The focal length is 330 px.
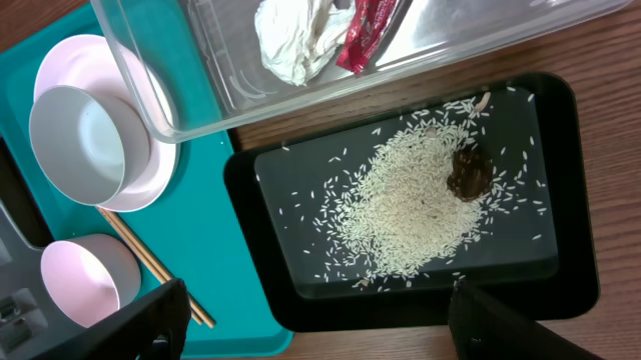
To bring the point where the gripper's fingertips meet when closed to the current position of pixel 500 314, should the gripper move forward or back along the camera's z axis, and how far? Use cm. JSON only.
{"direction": "back", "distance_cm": 2.4}

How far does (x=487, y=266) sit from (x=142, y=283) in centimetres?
40.4

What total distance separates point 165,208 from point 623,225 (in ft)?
1.42

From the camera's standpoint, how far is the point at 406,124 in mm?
275

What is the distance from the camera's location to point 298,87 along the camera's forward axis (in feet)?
0.94

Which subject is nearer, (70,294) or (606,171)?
(606,171)

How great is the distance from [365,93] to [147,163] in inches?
9.77

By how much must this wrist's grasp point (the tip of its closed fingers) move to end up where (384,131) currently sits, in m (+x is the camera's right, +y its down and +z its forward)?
(0.058, -0.076, 0.186)

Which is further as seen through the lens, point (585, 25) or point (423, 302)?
point (423, 302)

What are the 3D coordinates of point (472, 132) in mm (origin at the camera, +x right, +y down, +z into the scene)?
(125, -37, 262)

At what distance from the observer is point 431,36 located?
0.823ft

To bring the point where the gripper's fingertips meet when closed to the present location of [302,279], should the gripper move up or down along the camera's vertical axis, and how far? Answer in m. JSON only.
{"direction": "down", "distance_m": 0.073}

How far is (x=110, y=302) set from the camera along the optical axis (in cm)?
41.1

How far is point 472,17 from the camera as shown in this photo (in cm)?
23.9

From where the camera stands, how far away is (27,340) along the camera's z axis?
396 millimetres

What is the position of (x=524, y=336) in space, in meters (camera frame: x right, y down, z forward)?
(0.040, 0.031, 0.062)

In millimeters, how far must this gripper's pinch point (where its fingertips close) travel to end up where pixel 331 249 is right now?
237

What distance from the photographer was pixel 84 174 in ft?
1.21

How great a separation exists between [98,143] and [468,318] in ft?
1.38

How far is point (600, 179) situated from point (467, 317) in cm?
24.5

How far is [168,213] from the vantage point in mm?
377

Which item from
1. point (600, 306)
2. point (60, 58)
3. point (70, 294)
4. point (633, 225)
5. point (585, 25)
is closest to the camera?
point (585, 25)

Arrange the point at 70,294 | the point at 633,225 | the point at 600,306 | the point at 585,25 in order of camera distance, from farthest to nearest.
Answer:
the point at 70,294 → the point at 600,306 → the point at 633,225 → the point at 585,25

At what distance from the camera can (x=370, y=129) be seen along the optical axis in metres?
0.28

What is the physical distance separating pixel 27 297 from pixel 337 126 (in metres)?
0.45

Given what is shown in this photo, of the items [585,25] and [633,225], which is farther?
[633,225]

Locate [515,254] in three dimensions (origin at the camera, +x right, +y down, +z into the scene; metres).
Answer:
(0.171, 0.066, 0.280)
